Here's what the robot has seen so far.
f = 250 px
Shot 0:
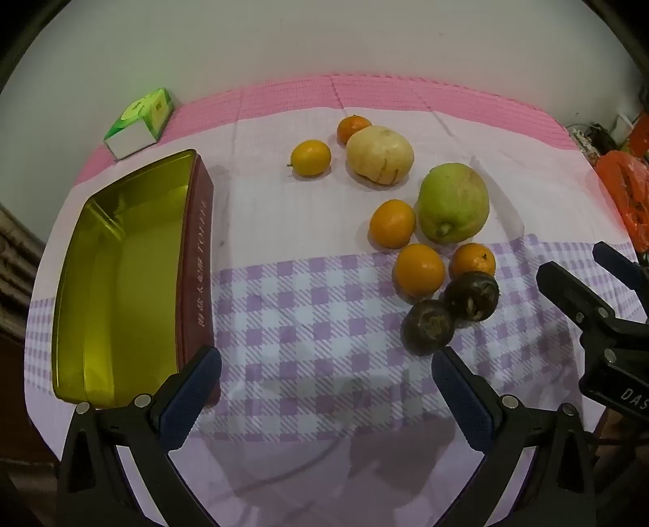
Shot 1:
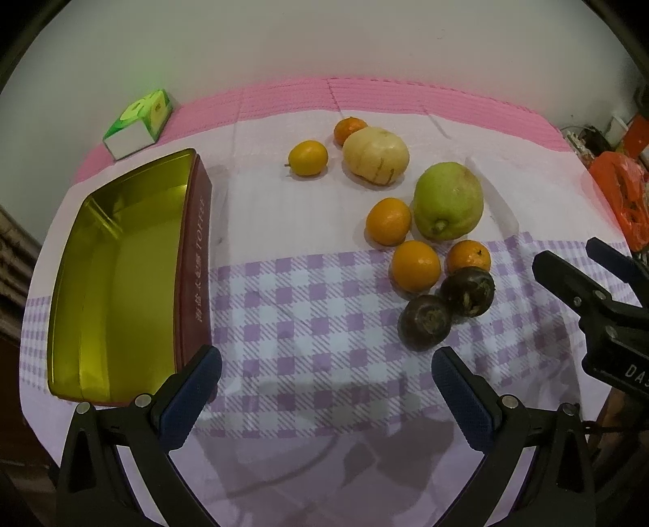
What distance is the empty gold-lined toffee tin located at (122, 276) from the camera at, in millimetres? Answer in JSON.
{"answer_mm": 191}
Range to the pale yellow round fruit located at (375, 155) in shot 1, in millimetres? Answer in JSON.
{"answer_mm": 203}
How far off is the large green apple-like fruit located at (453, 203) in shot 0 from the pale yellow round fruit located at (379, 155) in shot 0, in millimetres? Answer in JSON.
{"answer_mm": 81}
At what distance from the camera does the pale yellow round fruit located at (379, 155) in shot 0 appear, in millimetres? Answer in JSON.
{"answer_mm": 197}
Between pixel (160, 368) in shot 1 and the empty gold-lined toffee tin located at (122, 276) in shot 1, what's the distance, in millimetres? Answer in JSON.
{"answer_mm": 110}
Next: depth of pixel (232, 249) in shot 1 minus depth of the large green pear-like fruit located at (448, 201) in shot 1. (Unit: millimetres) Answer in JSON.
{"answer_mm": 41}
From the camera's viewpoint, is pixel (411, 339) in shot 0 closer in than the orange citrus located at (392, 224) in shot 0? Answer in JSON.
{"answer": true}
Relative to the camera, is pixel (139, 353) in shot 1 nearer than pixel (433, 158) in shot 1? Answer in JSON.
{"answer": true}
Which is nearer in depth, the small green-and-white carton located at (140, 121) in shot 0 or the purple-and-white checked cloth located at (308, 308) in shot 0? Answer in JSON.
{"answer": "purple-and-white checked cloth"}
